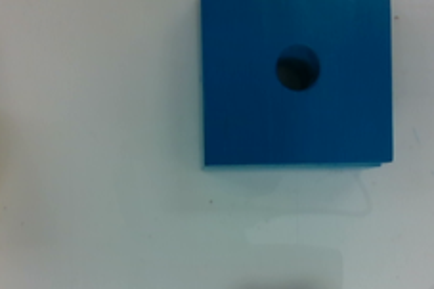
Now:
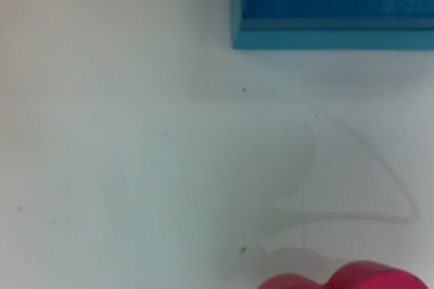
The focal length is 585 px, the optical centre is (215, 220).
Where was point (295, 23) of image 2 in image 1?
[244, 167]
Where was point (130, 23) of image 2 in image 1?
[123, 152]
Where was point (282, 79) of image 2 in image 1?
[239, 193]
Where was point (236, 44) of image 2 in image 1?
[204, 170]
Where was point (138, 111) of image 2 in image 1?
[129, 219]
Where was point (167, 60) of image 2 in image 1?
[151, 179]
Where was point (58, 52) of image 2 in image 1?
[67, 175]
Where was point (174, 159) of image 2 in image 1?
[156, 255]
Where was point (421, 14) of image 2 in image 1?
[337, 161]
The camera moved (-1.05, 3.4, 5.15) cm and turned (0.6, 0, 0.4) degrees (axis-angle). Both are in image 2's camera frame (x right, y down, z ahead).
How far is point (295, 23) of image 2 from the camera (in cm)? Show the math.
Match in image 1: (244, 167)
Lens distortion: small
With the camera's turn undone = (244, 167) rotated by (-0.6, 0, -0.4) degrees = (244, 173)
Parallax in y = 173 - 23 = 150 px
Pixels from centre = 173 - 220 = -47 px
Depth = (focal length * move down - pixels from centre * move ahead) / parallax = (585 * 3.4 - (-47) * 5.15) / 150 = (1989 - (-242.05)) / 150 = 2231.05 / 150 = 14.9 cm
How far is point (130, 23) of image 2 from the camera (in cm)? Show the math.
Match in image 1: (123, 152)
Lens distortion: small
With the camera's turn undone = (123, 152) rotated by (-0.6, 0, -0.4) degrees = (123, 159)
Parallax in y = 159 - 23 = 136 px
Pixels from centre = 159 - 220 = -61 px
Depth = (focal length * move down - pixels from centre * move ahead) / parallax = (585 * 3.4 - (-61) * 5.15) / 136 = (1989 - (-314.15)) / 136 = 2303.15 / 136 = 16.9 cm
